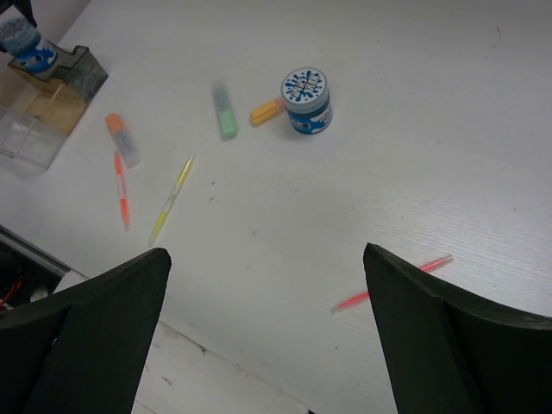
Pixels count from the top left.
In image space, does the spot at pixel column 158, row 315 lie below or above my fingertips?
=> The spot at pixel column 158, row 315 appears below the fingertips in the 2D image.
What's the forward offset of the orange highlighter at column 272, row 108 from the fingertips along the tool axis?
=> Estimated 37.3 centimetres.
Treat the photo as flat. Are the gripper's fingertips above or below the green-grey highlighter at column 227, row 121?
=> The gripper's fingertips appear below the green-grey highlighter at column 227, row 121 in the photo.
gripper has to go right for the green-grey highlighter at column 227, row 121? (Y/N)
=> N.
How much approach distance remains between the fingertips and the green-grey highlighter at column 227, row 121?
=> Estimated 37.0 centimetres.
